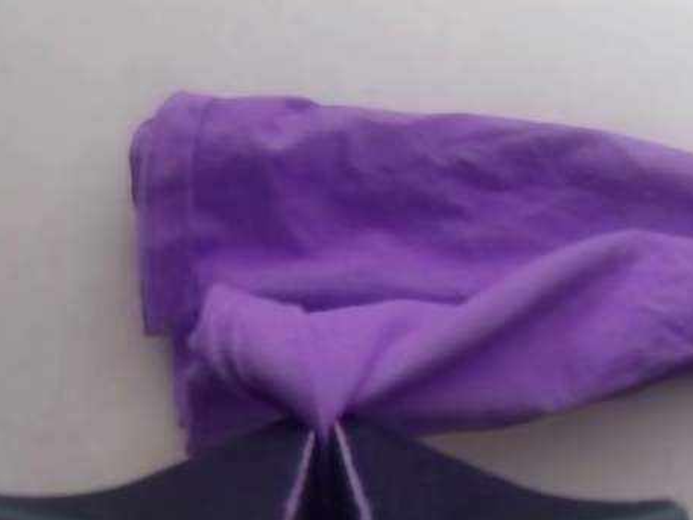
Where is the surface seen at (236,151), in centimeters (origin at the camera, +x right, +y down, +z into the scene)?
(-4.2, -4.2, 19.6)

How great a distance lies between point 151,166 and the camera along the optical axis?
0.187m

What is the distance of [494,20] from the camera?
0.272 metres

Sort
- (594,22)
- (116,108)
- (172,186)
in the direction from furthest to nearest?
(594,22)
(116,108)
(172,186)

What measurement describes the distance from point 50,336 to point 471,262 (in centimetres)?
19.5

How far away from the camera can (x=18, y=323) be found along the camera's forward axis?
0.693 feet

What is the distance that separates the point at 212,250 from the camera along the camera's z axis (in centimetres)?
19.9

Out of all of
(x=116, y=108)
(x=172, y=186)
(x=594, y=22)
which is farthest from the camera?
(x=594, y=22)

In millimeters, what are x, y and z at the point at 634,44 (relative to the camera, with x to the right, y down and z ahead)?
(194, -146, 292)

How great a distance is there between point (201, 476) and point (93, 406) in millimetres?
185

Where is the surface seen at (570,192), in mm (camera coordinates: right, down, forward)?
(111, -34, 242)

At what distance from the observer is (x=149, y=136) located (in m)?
0.190

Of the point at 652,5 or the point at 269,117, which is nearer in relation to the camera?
the point at 269,117

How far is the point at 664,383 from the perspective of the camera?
0.272 m

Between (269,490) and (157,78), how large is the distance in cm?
22.7

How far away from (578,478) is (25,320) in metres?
0.300

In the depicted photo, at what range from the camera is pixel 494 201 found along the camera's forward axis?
0.764 feet

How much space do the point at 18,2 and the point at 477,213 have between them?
269mm

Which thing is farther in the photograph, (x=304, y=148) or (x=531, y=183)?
(x=531, y=183)

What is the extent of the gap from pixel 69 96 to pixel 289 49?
113 mm

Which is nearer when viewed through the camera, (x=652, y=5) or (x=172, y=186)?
(x=172, y=186)

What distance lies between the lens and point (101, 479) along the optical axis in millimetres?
211

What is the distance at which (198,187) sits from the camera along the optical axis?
194 millimetres
